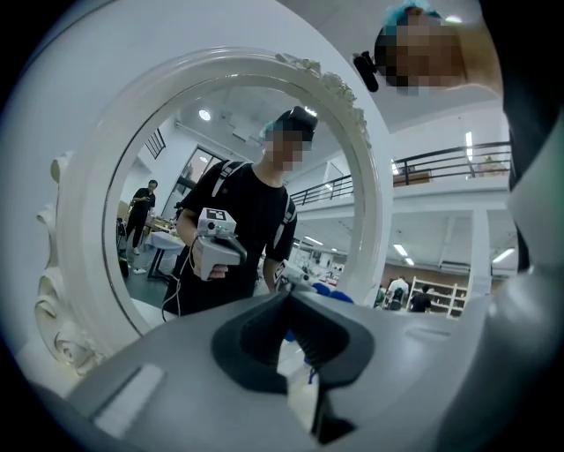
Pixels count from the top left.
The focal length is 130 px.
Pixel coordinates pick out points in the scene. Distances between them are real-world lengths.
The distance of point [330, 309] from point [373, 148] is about 383 mm.
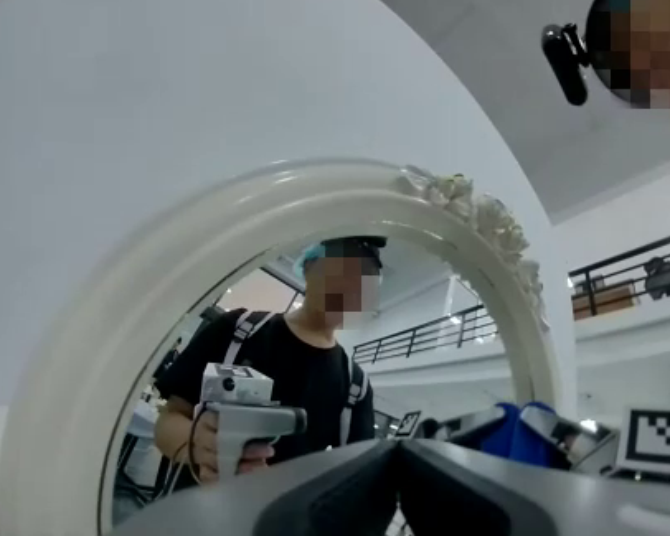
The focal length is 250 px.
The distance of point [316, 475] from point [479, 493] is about 52 mm.
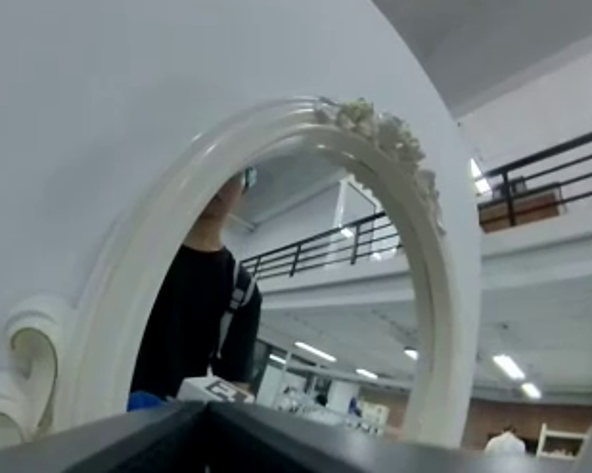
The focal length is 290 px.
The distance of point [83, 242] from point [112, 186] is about 53 mm.
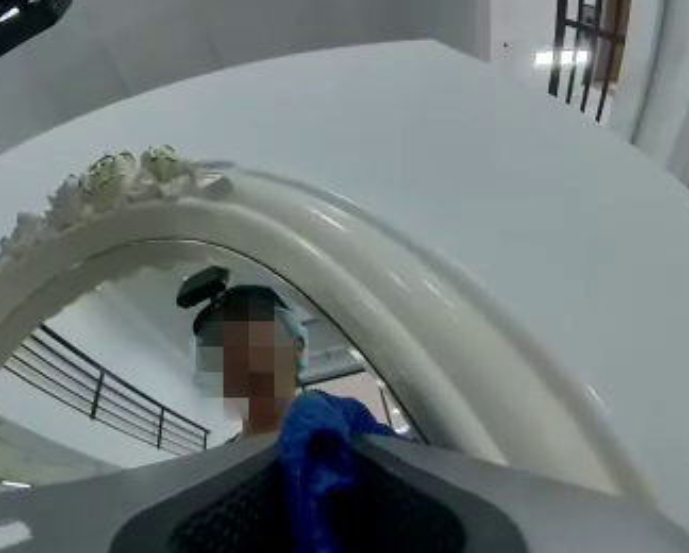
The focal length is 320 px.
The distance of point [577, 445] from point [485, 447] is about 28 mm.
